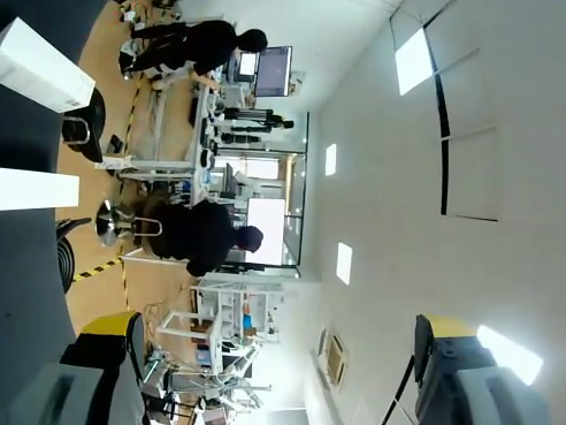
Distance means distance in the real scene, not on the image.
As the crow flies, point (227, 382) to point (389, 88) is 13.3 ft.
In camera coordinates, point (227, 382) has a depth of 7.8 ft.
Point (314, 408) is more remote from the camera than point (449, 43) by 8.7 ft.
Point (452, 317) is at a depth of 4.3 ft.
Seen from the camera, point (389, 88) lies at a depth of 7.9 ft.
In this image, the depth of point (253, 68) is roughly 7.2 ft.
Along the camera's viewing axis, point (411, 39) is 5.8 ft out.
